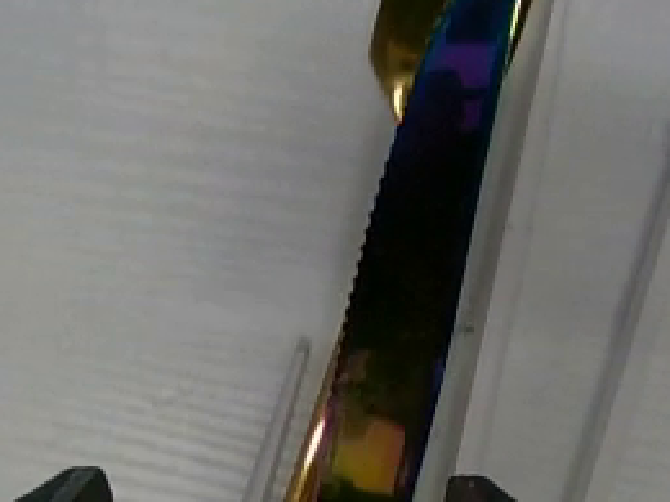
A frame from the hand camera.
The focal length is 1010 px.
Range to the point at [568, 346]?
[A] 18.2cm
[B] 28.5cm
A

Range to the gold fork @ [405, 37]?
[A] 16.9cm
[B] 66.6cm
[C] 26.7cm
[D] 42.1cm
A

Range to the iridescent knife @ [400, 390]?
[A] 35.1cm
[B] 18.1cm
B

Range to the point at [660, 428]?
[A] 9.3cm
[B] 4.7cm
[C] 36.6cm
[D] 18.5cm
D

Range to the point at [400, 6]?
[A] 35.3cm
[B] 16.8cm
B

